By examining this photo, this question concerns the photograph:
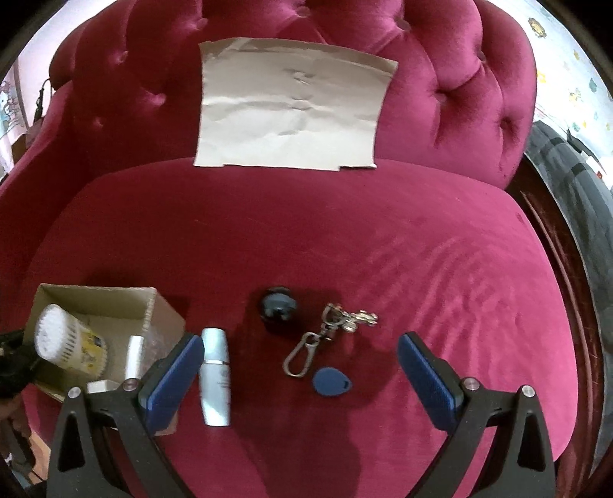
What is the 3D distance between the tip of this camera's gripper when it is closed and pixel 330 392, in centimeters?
9.2

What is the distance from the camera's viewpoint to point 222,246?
0.264 m

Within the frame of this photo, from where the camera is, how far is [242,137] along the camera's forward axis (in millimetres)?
346

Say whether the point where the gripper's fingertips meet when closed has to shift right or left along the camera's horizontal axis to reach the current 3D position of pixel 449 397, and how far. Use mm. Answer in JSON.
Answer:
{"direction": "right", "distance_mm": 49}

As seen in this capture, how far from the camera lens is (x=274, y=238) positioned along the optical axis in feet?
0.891

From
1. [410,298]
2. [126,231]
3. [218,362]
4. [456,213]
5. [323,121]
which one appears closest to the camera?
[218,362]

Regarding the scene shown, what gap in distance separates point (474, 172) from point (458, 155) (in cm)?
6.2

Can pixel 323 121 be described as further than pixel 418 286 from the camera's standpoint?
Yes

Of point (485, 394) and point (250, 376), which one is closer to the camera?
point (485, 394)

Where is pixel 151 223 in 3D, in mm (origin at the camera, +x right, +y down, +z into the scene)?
(-216, -59, 283)

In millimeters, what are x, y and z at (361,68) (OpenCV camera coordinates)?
(88, -299, 257)

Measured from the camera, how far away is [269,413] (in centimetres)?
17.3

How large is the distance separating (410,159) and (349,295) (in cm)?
31.6

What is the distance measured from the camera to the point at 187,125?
34.7 cm

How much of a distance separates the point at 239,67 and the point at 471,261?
44.7cm

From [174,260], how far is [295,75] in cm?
32.3

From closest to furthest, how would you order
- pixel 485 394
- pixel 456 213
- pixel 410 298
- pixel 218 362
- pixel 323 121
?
pixel 485 394 < pixel 218 362 < pixel 410 298 < pixel 456 213 < pixel 323 121

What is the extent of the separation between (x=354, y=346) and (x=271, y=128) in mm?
347

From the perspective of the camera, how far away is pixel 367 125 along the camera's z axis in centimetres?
34.5

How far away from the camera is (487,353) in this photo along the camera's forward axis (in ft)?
0.646

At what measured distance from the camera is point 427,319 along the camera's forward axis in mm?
220

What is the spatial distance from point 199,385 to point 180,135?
42.8 centimetres

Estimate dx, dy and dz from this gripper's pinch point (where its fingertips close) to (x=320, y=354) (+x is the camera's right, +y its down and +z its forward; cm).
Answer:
(1.4, 4.4, 7.4)

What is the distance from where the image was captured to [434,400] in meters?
0.068

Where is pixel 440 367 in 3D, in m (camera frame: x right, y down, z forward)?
(0.054, 0.040, 0.075)

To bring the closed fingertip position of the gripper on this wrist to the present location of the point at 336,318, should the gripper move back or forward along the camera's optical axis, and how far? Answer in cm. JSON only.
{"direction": "forward", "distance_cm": 8.6}

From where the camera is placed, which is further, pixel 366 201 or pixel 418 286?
pixel 366 201
